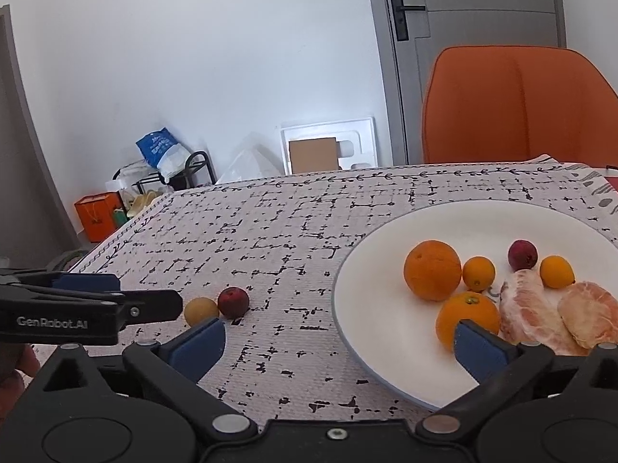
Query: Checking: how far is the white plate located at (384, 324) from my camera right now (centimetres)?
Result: In this image, the depth of the white plate located at (384, 324) is roughly 22.4cm.
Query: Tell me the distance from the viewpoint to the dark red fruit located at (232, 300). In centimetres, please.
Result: The camera is separated from the dark red fruit located at (232, 300) by 26.8cm.
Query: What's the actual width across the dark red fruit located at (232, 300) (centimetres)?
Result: The dark red fruit located at (232, 300) measures 2.6cm across.
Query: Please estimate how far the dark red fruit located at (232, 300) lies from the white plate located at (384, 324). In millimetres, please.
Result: The distance separating the dark red fruit located at (232, 300) and the white plate located at (384, 324) is roughly 121mm.
